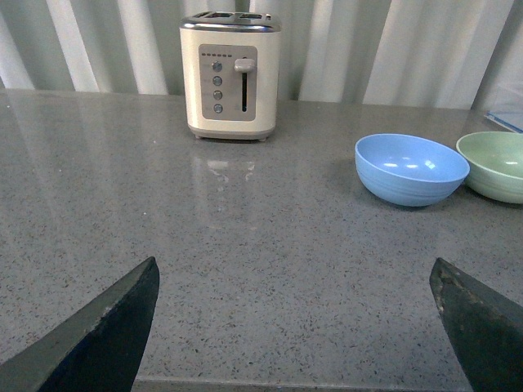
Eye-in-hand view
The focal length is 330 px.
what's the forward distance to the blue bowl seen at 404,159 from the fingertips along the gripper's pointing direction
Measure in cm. 34.6
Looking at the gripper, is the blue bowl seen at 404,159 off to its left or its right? right
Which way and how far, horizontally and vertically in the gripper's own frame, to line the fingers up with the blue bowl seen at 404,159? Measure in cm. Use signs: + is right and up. (19.2, -10.8)
